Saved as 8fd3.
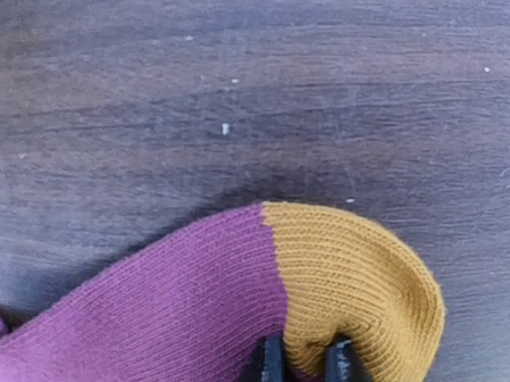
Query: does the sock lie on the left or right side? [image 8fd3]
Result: Left.
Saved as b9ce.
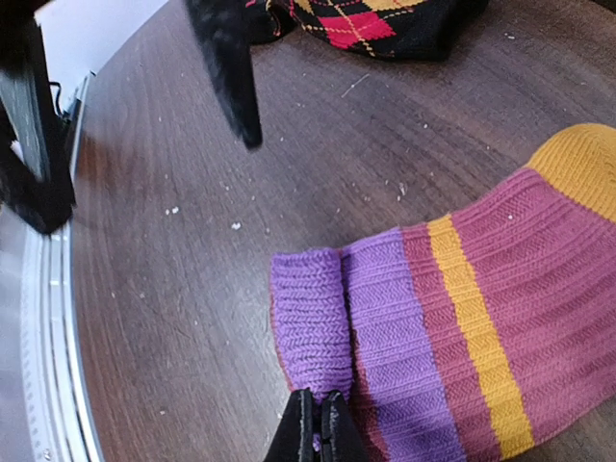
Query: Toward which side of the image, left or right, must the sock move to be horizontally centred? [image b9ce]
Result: Left.
